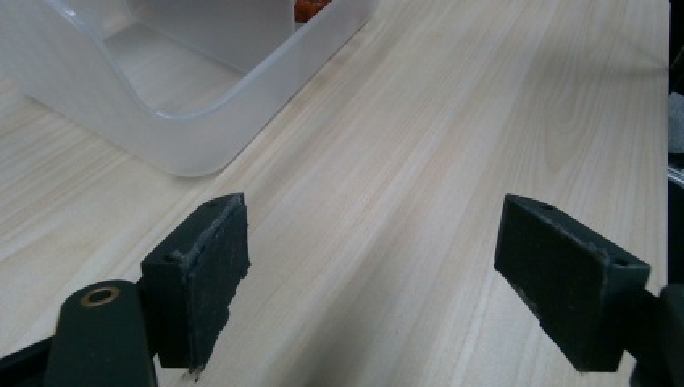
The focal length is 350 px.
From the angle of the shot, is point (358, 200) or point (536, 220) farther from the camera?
point (358, 200)

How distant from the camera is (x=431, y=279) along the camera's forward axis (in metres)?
0.163

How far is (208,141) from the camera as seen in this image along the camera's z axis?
0.484ft

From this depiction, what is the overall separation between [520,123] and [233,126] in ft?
0.603

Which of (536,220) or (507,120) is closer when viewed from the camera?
(536,220)

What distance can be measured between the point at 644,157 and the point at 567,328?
0.224m

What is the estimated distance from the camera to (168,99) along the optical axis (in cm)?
19.9

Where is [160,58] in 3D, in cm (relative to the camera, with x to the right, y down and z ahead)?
(-11.2, -8.4, 21.5)

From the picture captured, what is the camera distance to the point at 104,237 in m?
0.153

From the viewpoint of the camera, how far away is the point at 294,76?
0.195m

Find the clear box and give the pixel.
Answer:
(178, 121)

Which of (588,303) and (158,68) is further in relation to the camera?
(158,68)

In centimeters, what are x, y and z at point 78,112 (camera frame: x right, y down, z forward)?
(-12.5, -3.9, 16.4)

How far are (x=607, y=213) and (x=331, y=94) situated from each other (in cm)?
17.7

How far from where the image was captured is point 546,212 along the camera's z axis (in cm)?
8.6

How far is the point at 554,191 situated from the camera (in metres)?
0.203

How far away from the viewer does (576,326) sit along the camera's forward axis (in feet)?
0.240

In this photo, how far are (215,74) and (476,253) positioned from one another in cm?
18.2
